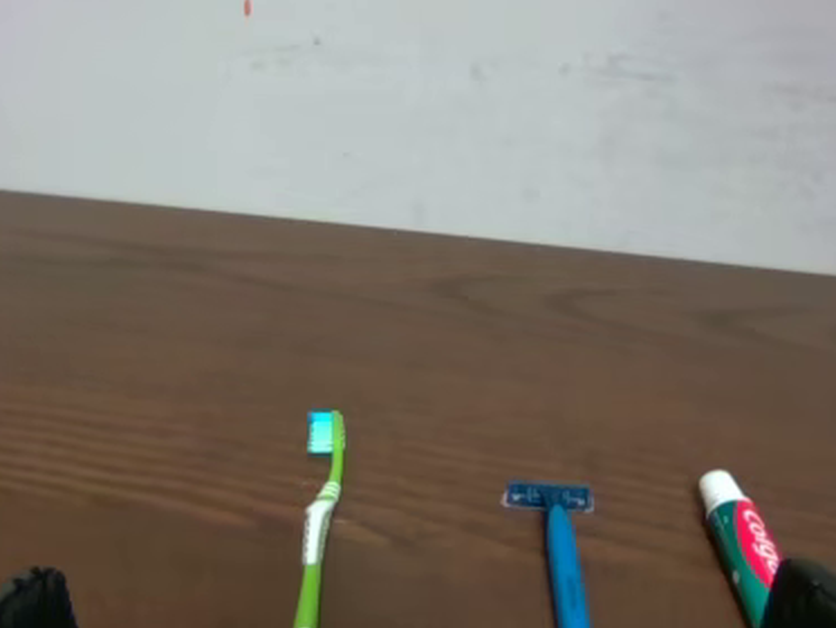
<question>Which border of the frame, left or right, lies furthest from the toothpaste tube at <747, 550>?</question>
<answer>left</answer>
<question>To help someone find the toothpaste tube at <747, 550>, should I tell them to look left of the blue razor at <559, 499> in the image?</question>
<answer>no</answer>
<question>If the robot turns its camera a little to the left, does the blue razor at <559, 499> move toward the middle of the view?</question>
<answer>no</answer>
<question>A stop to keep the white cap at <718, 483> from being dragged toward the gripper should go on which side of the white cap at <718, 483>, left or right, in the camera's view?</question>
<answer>left</answer>
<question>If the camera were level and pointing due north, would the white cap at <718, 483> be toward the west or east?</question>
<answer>east</answer>
